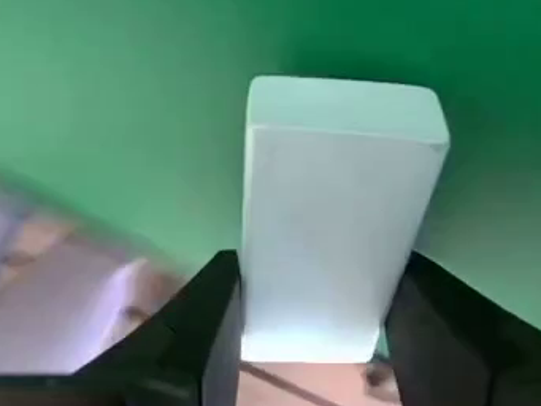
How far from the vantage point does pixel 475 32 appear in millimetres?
76

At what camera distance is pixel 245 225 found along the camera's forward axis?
9.0cm

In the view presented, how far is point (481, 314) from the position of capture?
7.5 cm

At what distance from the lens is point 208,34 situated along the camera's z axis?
87 millimetres

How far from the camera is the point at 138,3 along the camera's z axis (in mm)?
87

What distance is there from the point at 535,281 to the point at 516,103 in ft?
0.137

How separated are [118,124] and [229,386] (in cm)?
5.7

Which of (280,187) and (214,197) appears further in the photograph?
(214,197)

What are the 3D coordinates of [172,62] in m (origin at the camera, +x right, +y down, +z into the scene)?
(-0.018, -0.026, 0.093)

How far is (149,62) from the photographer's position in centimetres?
9.4

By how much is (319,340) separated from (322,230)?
0.108 ft

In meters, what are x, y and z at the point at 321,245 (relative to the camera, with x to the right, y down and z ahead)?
(0.009, 0.007, 0.092)

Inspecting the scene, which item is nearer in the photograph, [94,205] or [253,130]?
[253,130]

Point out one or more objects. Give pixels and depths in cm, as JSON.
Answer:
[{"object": "mint green wooden block", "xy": [340, 213], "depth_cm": 8.7}]

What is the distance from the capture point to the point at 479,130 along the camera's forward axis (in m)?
0.086

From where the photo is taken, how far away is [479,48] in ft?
0.253

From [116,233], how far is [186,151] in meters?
0.039

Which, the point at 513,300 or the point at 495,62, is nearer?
the point at 495,62
